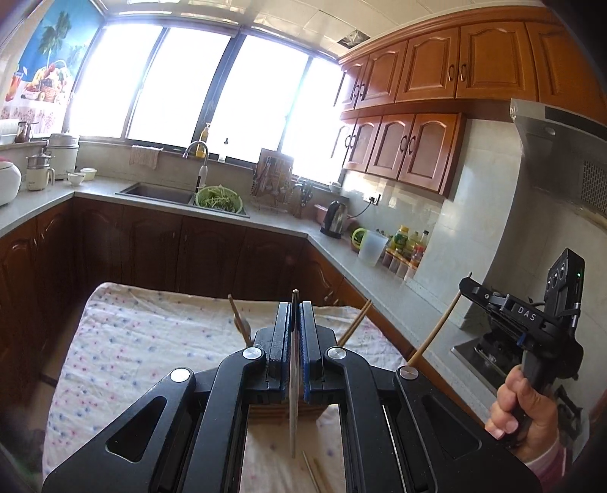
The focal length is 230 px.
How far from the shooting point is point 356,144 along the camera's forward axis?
1525mm

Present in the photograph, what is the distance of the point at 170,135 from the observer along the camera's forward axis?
153.4cm

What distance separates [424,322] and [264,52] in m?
2.200

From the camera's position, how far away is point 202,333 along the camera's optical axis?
464 millimetres

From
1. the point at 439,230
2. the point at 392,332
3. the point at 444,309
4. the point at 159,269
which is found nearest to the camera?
the point at 392,332

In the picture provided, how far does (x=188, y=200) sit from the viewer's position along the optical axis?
1.389 m

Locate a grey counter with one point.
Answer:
[342, 250]

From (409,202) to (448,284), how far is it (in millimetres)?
706

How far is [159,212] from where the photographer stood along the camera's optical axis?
1070 mm

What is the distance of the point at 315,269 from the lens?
1.238m

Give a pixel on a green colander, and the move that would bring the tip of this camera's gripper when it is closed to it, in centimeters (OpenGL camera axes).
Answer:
(219, 199), offset (-45.3, 34.3, -126.8)

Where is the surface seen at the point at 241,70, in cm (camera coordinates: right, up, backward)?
(-41.7, 147.6, -149.2)

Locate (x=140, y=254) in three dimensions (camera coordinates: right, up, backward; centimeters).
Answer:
(-84.0, -3.0, -110.8)

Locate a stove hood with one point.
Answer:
(562, 152)

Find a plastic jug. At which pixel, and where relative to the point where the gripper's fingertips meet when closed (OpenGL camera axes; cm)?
[372, 247], offset (40.7, 4.4, -100.9)

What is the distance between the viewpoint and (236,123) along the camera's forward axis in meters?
1.660

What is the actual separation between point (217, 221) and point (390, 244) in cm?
101.2

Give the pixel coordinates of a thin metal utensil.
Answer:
(293, 398)

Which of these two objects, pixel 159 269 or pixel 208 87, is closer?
pixel 159 269

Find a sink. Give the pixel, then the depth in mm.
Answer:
(159,192), 1361 mm

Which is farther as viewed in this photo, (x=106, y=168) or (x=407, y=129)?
(x=106, y=168)

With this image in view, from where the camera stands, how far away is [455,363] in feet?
1.605

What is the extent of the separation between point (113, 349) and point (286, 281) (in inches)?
47.08
